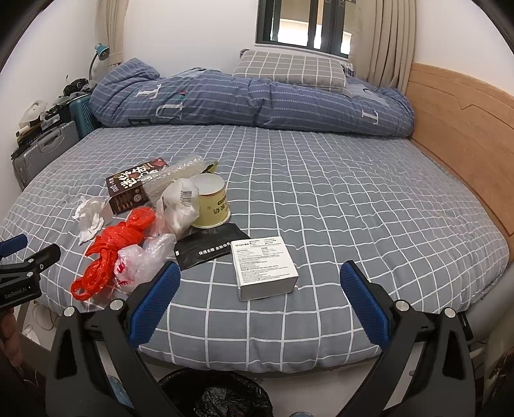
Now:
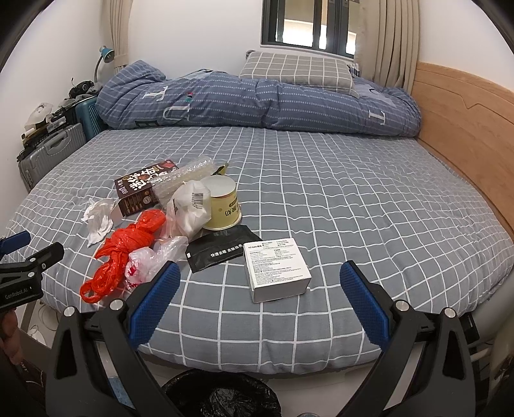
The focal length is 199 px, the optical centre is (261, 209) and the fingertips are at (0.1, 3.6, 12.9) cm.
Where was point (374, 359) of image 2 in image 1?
[365, 359]
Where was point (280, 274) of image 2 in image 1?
[266, 272]
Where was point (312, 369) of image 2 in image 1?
[301, 368]
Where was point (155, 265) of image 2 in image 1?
[144, 262]
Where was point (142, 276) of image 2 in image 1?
[130, 273]
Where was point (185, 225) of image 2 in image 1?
[173, 223]
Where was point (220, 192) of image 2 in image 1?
[209, 190]
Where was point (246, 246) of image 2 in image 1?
[233, 244]
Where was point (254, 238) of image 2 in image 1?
[242, 236]
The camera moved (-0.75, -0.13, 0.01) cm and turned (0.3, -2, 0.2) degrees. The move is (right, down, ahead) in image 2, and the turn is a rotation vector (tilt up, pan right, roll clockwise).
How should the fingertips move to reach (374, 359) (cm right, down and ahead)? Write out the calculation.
In image 1: (365, 359)
Lens distortion: too large to triangulate
Depth ≈ 20.0 cm
Right of the camera ≈ 17.3 cm
Down from the camera ≈ 23.1 cm
Offset = (right, down, depth) - fingertips = (17.3, 23.1, 20.0) - (0.1, 3.6, 12.9) = (17.2, 19.5, 7.1) cm
Between the fingers? no
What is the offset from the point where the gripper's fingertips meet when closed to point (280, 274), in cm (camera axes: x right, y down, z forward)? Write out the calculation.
In image 1: (266, 272)
Lens distortion: small
Without the rotation = (266, 272) rotated by (-0.3, 2, -0.2) degrees = (273, 273)
Parallax in x = 273 - 280 = -7 px, too small to triangulate
Depth ≈ 22.1 cm
Right of the camera ≈ 2.1 cm
Down from the camera ≈ 7.5 cm
Offset = (right, down, depth) - fingertips = (2.1, 7.5, 22.1) - (0.1, 3.6, 12.9) = (2.0, 3.9, 9.2) cm
Between the fingers? no
